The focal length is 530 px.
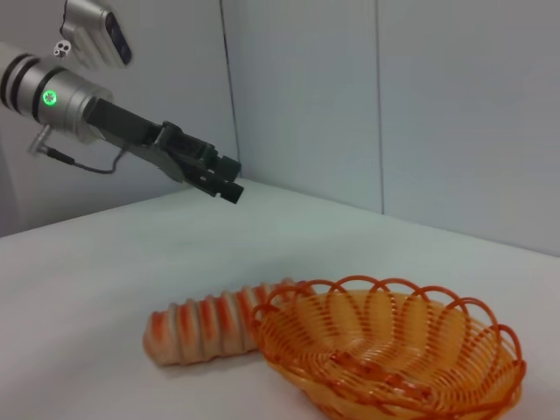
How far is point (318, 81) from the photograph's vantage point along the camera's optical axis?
0.806 m

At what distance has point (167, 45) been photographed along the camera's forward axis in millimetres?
965

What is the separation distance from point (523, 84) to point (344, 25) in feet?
0.904

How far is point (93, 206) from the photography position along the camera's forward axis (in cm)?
95.9

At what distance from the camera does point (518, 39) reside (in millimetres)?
528

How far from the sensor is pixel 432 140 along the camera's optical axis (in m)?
0.652

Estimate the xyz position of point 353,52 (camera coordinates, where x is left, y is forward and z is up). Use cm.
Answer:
(-9.2, 72.2, 21.6)

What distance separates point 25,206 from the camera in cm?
90.1

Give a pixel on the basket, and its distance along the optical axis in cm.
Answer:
(490, 368), 33.9 cm

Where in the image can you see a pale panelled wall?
(372, 105)

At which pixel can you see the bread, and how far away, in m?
[206, 328], 0.423 m

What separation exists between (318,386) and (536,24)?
0.406 meters

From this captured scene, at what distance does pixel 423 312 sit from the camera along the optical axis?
392 millimetres

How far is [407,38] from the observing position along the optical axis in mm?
641

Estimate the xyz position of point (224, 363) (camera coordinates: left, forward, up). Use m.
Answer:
(0.050, 0.437, -0.125)

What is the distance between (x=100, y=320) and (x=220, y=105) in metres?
0.600

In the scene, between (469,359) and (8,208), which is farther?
(8,208)

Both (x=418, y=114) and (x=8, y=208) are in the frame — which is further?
(x=8, y=208)

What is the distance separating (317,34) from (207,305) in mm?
488

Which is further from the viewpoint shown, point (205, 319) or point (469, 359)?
point (205, 319)
